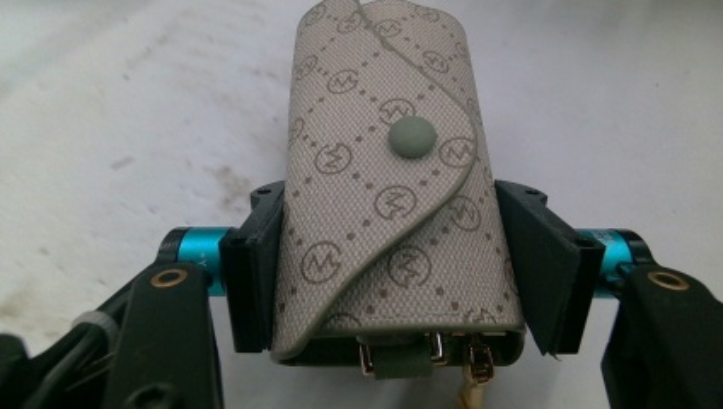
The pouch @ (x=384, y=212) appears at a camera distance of 7.9 centimeters.
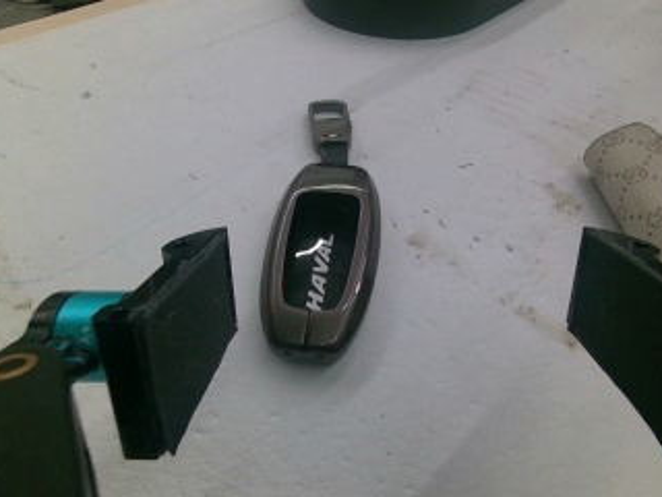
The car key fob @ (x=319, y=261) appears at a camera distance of 15.7 centimeters.
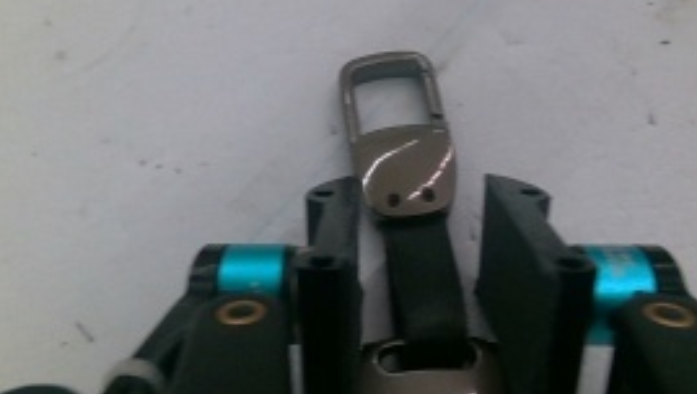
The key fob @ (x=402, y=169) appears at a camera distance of 10.1 centimeters.
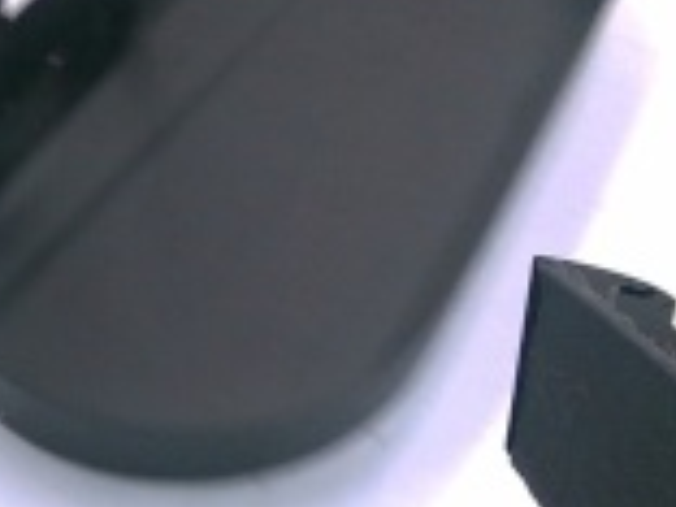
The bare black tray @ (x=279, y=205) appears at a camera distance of 28.6 centimeters.
